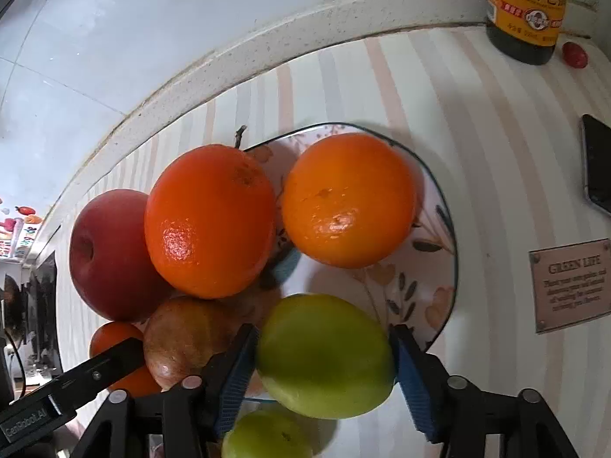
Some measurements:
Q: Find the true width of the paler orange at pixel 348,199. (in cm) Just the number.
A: 5.9
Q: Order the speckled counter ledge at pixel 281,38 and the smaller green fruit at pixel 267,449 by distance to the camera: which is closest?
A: smaller green fruit
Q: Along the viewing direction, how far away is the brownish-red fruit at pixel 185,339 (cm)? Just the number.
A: 11.4
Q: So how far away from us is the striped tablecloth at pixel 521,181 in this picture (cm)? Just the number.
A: 12.5
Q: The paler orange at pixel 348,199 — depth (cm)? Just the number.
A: 10.0
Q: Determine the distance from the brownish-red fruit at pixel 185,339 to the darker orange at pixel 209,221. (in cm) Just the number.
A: 5.8
